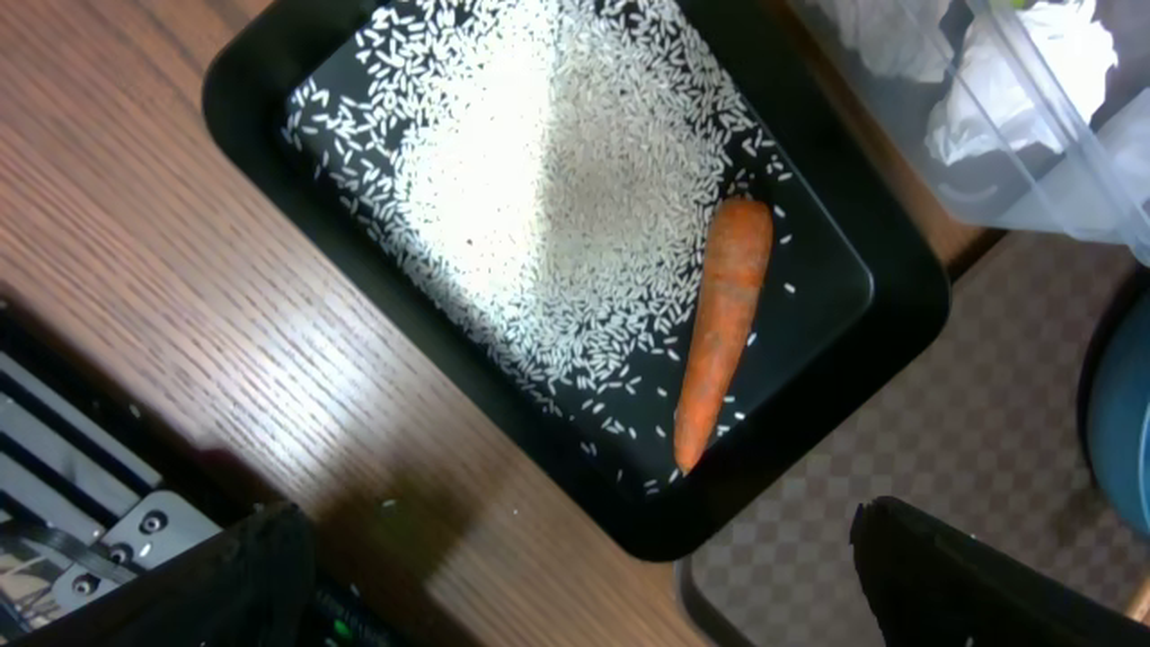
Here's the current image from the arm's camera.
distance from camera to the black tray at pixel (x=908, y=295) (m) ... 0.273
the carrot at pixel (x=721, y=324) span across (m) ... 0.025
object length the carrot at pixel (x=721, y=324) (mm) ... 124
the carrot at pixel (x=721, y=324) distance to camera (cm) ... 25.9
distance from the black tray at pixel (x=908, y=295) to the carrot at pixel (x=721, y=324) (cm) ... 9.4
